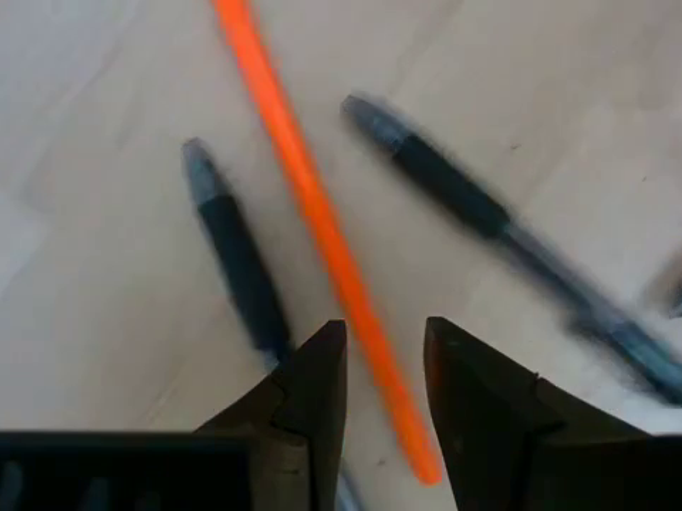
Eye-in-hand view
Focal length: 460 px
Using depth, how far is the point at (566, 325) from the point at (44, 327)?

0.144 m.

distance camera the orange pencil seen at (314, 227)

0.123 m.

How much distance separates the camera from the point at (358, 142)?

0.126 m.

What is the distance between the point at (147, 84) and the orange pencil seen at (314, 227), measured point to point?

0.057 m.

